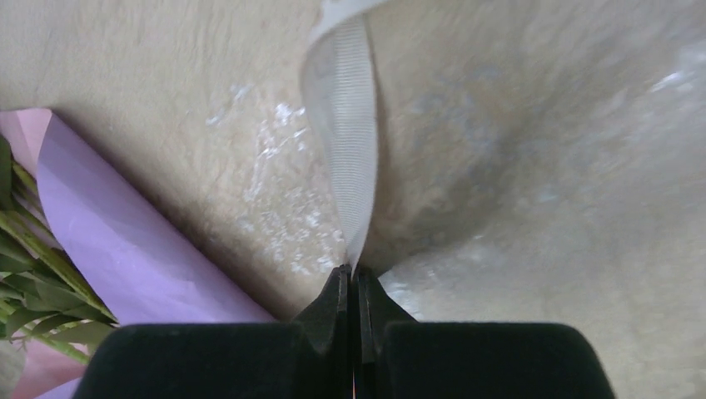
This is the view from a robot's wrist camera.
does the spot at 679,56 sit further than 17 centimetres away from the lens No
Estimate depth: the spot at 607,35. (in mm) Approximately 90 millimetres
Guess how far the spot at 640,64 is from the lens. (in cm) Approximately 9.1 centimetres
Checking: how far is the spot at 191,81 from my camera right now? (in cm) Approximately 13.2 centimetres
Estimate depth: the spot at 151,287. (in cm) Approximately 15.3 centimetres
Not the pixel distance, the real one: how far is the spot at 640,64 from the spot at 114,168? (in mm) Approximately 202 millimetres
